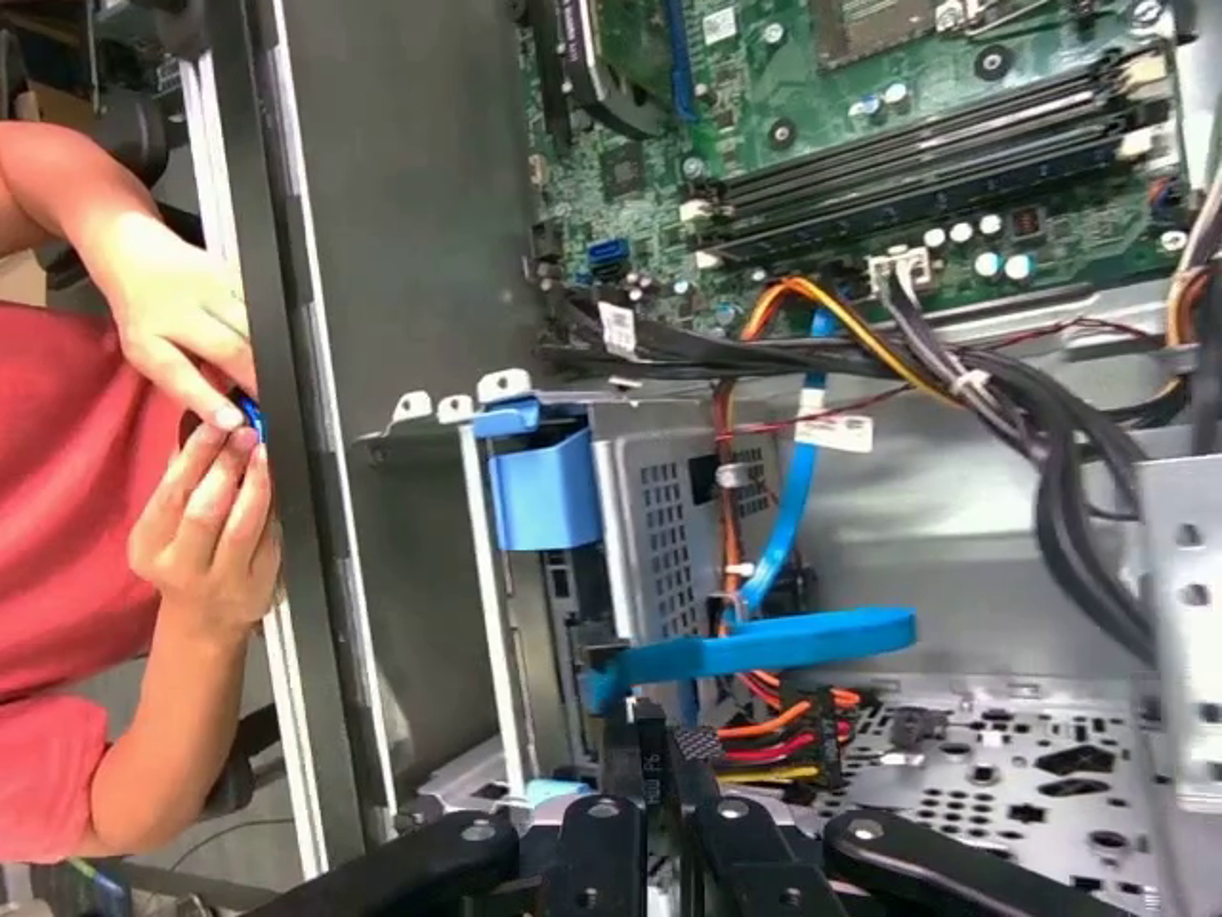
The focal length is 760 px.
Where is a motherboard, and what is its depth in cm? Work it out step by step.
Pixel: (728, 148)
Endpoints: (529, 167), (1180, 167)
Size in pixels = 1180 − 529 = 651 px
Physical size ≈ 25.0 cm
Depth = focal length × physical size ÷ size in pixels = 760 × 25.0 ÷ 651 = 29.2 cm
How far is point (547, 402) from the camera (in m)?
0.199
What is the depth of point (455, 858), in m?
0.100
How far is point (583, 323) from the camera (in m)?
0.278
